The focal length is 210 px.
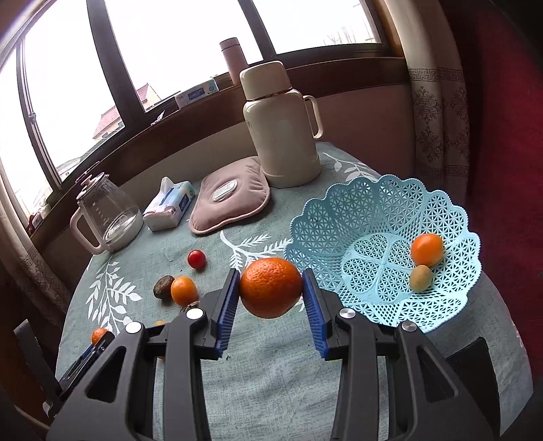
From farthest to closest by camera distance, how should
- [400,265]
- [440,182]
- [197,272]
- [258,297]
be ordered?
[440,182] > [197,272] > [400,265] > [258,297]

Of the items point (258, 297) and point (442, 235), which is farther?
point (442, 235)

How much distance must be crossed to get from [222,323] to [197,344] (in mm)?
15

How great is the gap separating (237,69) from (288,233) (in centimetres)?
53.0

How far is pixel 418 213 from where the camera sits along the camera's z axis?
22.3 cm

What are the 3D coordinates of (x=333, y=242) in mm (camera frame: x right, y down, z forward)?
(82, 25, 258)

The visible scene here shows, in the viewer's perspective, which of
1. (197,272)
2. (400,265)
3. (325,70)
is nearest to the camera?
(400,265)

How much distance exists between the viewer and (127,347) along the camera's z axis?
0.051 meters

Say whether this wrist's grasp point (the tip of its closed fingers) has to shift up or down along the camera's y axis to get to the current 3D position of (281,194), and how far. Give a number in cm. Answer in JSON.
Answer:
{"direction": "up", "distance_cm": 8.9}

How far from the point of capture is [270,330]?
20.5 centimetres

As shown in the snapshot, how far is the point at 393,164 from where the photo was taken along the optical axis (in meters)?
0.750

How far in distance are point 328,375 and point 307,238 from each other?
0.156 metres

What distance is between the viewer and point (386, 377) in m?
0.123

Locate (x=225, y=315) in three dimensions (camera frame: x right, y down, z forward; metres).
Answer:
(-0.018, 0.040, 0.081)

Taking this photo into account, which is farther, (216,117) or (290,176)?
(216,117)

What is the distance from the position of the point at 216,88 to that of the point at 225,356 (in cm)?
61.9

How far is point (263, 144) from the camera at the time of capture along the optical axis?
37.6 centimetres

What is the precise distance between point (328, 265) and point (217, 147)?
0.503 m

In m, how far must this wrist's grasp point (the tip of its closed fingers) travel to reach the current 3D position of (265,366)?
0.118

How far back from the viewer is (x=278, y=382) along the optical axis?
157mm

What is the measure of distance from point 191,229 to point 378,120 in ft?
2.387

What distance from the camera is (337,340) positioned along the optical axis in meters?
0.066

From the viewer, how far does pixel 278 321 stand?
0.211 metres

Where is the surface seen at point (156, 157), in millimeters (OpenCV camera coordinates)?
(-350, -202, 560)

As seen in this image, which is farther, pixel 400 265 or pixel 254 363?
pixel 400 265

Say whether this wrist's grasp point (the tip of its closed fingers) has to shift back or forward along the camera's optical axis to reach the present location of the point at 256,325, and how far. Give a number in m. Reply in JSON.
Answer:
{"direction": "forward", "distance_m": 0.086}

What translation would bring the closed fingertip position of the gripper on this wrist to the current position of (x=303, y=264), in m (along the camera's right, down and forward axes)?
(0.036, 0.008, 0.091)
